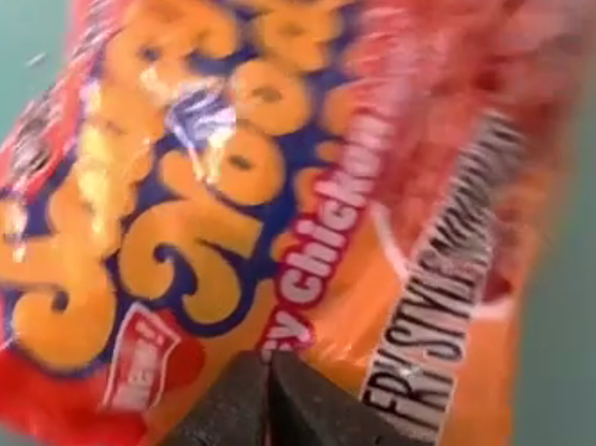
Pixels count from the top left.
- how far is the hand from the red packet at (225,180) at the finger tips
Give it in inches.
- 1.5 in from the fingertips.
